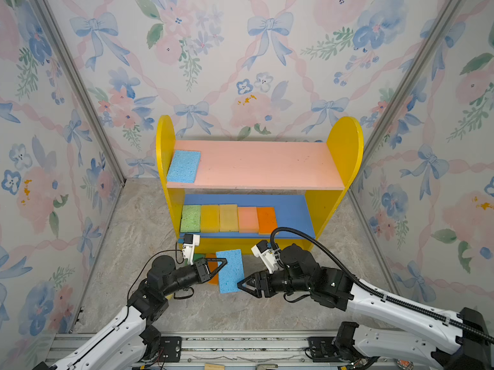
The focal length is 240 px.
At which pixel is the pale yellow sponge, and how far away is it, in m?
(228, 213), 0.892 m
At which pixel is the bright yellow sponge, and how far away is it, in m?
(210, 221), 0.873 m
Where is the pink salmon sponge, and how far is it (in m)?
(248, 223), 0.859 m
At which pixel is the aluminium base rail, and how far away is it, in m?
(293, 357), 0.744 m
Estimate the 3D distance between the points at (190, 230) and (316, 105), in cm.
70.1
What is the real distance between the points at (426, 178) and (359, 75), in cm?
43.4
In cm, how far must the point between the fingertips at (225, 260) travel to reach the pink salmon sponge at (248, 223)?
18.9
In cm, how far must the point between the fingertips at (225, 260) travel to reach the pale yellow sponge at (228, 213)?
21.7
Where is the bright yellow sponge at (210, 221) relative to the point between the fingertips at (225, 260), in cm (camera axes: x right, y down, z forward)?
-5.2, -10.7, 14.9
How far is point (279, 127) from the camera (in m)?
1.047
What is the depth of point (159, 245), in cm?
99.6
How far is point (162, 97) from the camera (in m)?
0.941
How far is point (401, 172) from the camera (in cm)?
92.7
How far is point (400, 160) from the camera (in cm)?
93.2
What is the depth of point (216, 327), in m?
0.801
